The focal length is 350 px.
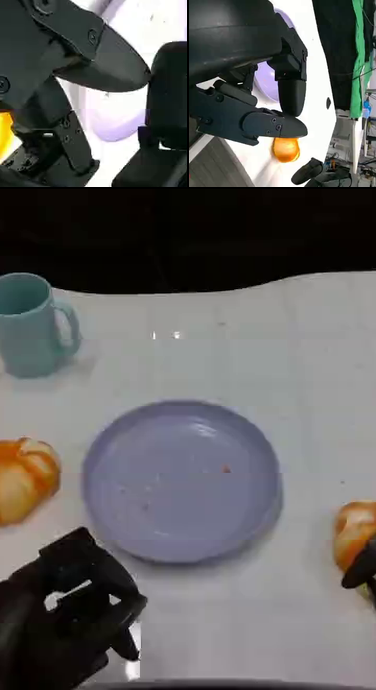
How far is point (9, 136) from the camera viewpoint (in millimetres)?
289

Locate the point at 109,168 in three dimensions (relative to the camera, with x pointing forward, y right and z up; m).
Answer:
(0.470, 0.021, -0.102)

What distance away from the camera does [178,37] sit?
0.423 meters

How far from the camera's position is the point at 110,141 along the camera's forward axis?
369mm

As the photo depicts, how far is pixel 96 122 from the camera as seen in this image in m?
0.358

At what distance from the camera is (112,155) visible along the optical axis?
45.9 cm

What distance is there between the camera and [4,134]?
28.5 cm

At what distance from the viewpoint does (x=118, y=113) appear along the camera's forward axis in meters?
0.396

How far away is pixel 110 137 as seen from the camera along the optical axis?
37.3 cm

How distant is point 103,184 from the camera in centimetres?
47.8
